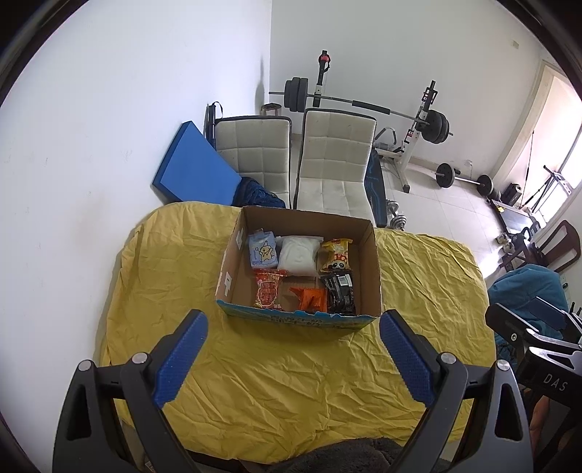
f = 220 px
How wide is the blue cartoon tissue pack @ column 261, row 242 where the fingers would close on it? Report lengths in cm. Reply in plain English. The blue cartoon tissue pack @ column 261, row 242 has a width of 6.7 centimetres.
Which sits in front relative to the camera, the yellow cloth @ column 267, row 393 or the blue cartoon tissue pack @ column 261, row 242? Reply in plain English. Of the yellow cloth @ column 267, row 393 and the blue cartoon tissue pack @ column 261, row 242, nearest the camera position is the yellow cloth.
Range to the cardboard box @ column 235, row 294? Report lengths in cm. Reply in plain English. The depth of the cardboard box @ column 235, row 294 is 52.1 centimetres.
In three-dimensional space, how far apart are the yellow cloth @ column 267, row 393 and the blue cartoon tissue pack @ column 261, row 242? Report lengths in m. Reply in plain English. Going straight from the yellow cloth @ column 267, row 393 to the blue cartoon tissue pack @ column 261, row 242 covers 0.361 metres.
